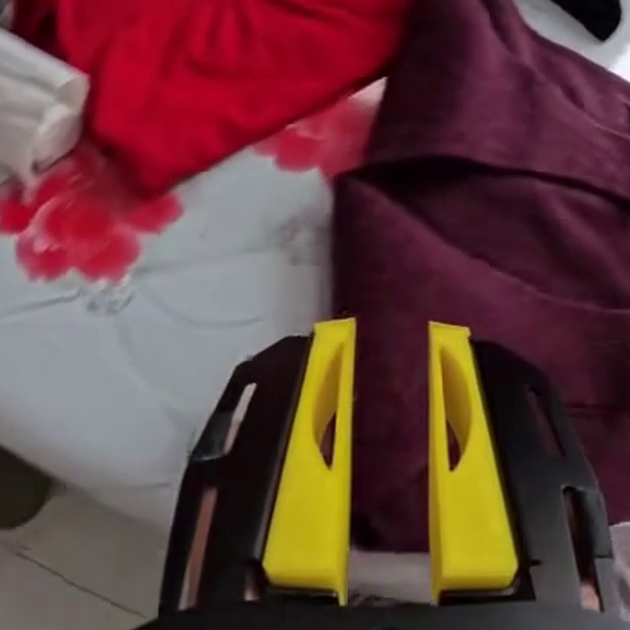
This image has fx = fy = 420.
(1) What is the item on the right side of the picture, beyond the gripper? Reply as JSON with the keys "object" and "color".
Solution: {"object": "folded garment", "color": "dark purple"}
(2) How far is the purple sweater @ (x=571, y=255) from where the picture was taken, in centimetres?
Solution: 31.2 centimetres.
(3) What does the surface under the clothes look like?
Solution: It is a pale, whitish surface with a red floral pattern.
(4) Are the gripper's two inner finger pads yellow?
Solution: Yes, both inner finger pads are yellow.
